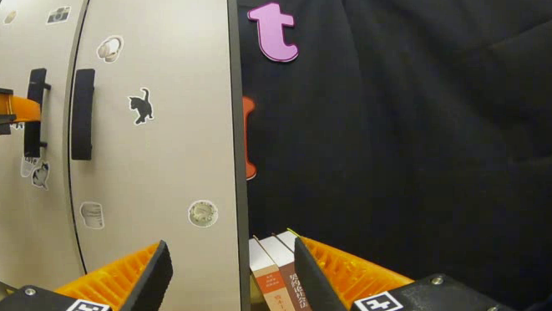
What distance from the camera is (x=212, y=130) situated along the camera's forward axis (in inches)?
15.10

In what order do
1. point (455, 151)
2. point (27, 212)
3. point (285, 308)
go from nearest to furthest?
1. point (27, 212)
2. point (285, 308)
3. point (455, 151)

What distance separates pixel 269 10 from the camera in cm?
90.6

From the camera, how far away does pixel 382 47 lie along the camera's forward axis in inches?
37.45

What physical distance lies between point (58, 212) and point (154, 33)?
0.368 metres

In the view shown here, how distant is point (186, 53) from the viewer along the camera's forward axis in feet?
1.212

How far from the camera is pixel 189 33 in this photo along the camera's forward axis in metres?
0.371

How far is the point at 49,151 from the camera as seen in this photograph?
0.297 meters

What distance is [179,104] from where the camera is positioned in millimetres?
367

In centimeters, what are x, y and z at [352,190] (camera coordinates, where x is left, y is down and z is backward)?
(-29.0, 15.2, -96.9)

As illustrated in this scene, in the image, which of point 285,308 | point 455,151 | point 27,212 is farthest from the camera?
point 455,151

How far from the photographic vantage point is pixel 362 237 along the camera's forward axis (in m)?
0.980

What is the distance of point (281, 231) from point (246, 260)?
0.489 metres

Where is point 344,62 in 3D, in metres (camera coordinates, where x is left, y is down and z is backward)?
(-0.290, -0.411, -0.995)

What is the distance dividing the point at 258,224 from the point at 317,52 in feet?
2.460

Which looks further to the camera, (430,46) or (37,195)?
(430,46)

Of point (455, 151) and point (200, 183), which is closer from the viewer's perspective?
point (200, 183)

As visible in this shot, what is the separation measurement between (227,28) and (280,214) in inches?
26.94

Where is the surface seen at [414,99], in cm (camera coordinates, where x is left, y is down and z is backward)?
(-51.3, -20.6, -85.9)

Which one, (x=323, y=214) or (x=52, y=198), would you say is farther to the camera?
(x=323, y=214)

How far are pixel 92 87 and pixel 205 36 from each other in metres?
0.204

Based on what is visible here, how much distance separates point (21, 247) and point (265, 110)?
0.818 metres

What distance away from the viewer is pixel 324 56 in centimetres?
96.9
